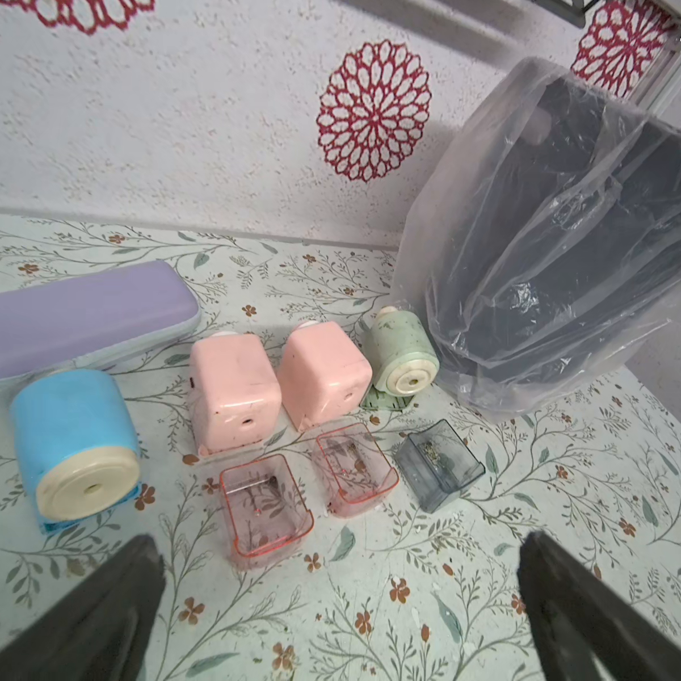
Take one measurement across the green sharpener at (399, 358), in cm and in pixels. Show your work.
Physical span: about 8.4 cm
Edge pixels: (378, 312), (416, 394)
Apparent span = sqrt((416 - 378)^2 + (394 - 312)^2) = 90 px
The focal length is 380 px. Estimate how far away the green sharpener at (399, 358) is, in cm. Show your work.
Distance = focal length * physical span / apparent span = 380 * 8.4 / 90 = 35.5 cm
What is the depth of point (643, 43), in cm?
56.8
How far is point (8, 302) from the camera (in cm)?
27.9
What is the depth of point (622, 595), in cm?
33.4
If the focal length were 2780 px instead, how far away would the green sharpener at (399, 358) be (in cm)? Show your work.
Distance = focal length * physical span / apparent span = 2780 * 8.4 / 90 = 259.5 cm
